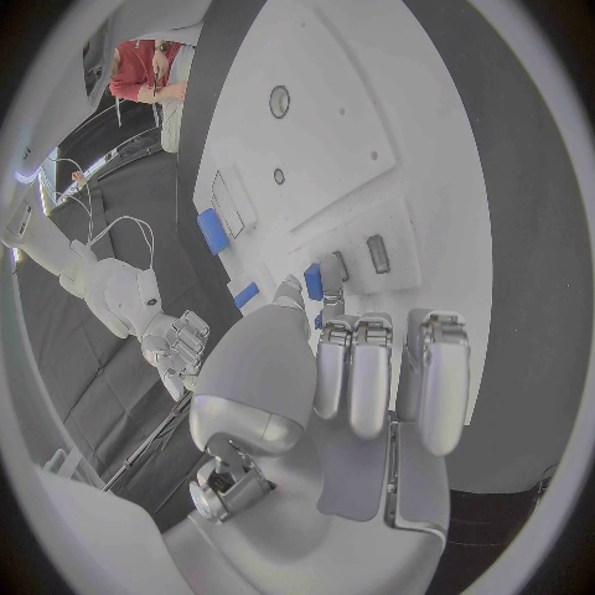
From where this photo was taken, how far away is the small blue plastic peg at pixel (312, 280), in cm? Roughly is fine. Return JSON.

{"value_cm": 14}

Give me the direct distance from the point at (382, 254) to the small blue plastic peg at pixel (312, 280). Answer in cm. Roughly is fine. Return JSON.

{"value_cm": 6}

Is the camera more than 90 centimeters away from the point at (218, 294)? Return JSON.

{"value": false}

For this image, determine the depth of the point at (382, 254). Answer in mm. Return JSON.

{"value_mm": 108}

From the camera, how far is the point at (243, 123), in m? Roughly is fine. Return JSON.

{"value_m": 0.13}

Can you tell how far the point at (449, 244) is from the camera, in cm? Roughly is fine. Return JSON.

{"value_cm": 8}

